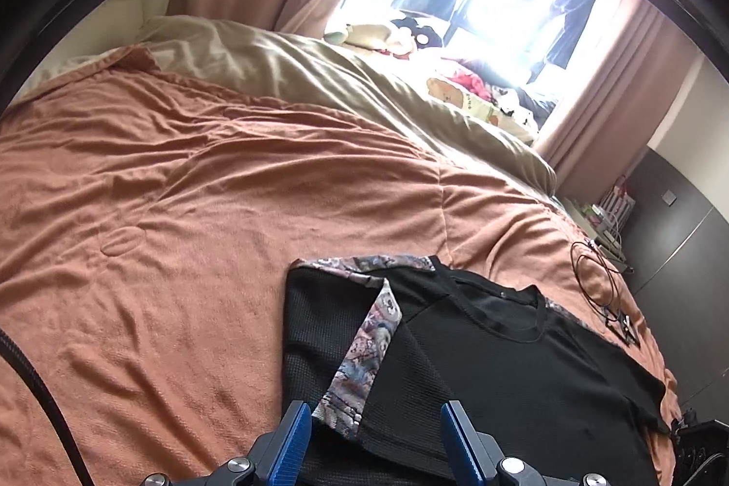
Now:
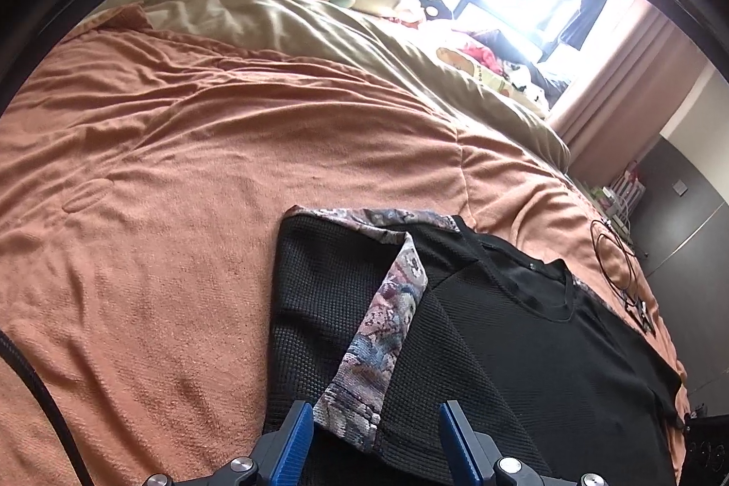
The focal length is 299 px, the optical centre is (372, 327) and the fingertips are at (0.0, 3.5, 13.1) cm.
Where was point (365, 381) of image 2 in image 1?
[351, 391]
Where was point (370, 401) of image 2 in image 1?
[354, 405]
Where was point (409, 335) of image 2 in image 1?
[385, 358]
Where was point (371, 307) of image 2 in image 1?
[355, 339]
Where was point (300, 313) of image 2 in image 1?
[304, 344]
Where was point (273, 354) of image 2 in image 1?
[285, 373]
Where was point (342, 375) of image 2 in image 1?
[334, 386]
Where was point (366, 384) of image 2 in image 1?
[351, 393]
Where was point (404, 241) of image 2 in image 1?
[382, 286]
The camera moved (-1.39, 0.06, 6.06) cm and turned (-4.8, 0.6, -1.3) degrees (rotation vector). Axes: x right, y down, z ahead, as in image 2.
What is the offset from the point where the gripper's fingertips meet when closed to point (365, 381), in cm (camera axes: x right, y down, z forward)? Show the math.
In image 1: (351, 391)
Lens distortion: too large to triangulate
Depth: about 14.5 cm
Right of the camera = (x - centre x) * depth / focal length = (365 - 372) * 14.5 / 299 = -0.3 cm
Down from the camera = (y - centre y) * depth / focal length = (381 - 327) * 14.5 / 299 = 2.6 cm
From the fingertips = (right, down, depth) - fingertips = (-0.3, 2.6, 14.5) - (0.0, 3.5, 13.1) = (-0.3, -0.9, 1.4) cm
Between the fingers? no
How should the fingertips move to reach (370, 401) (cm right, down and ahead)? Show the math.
In image 1: (354, 405)
Lens distortion: too large to triangulate
Depth: about 14.2 cm
Right of the camera = (x - centre x) * depth / focal length = (370 - 372) * 14.2 / 299 = -0.1 cm
Down from the camera = (y - centre y) * depth / focal length = (401 - 327) * 14.2 / 299 = 3.5 cm
From the fingertips = (right, down, depth) - fingertips = (-0.1, 3.5, 14.2) - (0.0, 3.5, 13.1) = (-0.1, 0.0, 1.1) cm
Between the fingers? maybe
